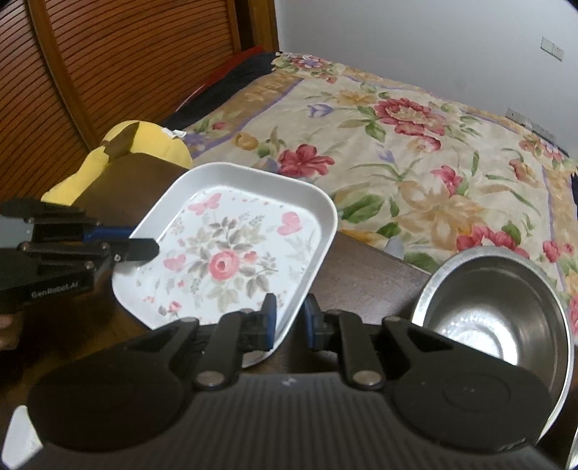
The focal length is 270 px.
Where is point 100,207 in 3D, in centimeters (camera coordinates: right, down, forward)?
(-22.2, -3.6, 25.0)

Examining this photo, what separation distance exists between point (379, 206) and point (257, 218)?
431 millimetres

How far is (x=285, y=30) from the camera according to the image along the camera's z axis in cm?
161.3

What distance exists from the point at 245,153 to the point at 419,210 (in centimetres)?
46.3

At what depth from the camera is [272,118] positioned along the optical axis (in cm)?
76.5

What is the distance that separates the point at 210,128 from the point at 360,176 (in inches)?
18.17

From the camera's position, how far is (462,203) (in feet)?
1.842

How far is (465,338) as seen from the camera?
14.4 centimetres

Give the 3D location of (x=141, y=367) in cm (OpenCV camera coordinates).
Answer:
(-3.9, 3.3, 5.5)

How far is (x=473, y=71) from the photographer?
1.150m

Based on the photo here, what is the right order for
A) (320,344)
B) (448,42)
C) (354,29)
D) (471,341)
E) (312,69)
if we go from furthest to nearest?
1. (354,29)
2. (448,42)
3. (312,69)
4. (471,341)
5. (320,344)

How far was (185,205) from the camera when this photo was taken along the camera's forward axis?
204 mm

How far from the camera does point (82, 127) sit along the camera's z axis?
54.0 cm

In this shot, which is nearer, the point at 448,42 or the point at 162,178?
the point at 162,178

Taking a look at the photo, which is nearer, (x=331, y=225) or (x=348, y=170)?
(x=331, y=225)

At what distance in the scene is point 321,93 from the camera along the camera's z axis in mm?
871

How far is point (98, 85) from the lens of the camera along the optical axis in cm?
52.4

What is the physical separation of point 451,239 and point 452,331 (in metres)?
0.434

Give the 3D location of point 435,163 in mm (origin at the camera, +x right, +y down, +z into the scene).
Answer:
(392, -203, 635)

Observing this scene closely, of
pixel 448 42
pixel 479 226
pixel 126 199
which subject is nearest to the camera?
pixel 126 199

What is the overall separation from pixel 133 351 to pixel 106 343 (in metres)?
0.150

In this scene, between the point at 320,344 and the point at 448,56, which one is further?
the point at 448,56

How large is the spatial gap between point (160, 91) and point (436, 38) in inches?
63.24
